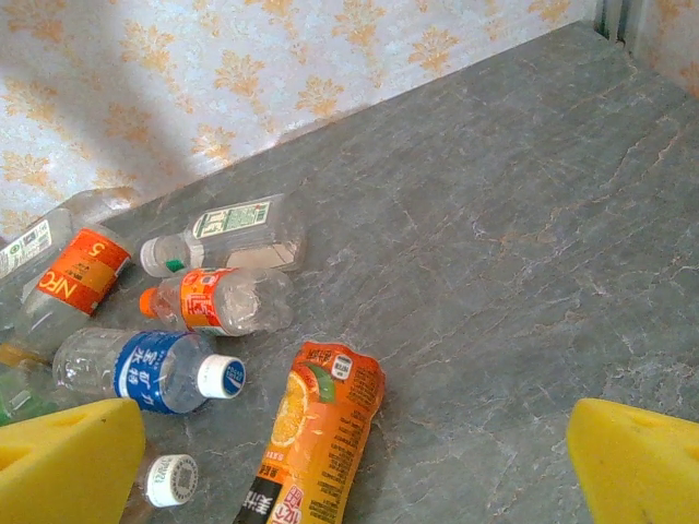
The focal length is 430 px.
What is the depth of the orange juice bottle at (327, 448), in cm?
25.9
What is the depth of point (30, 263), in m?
0.46
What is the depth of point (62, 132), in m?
0.48
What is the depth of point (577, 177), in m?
0.36
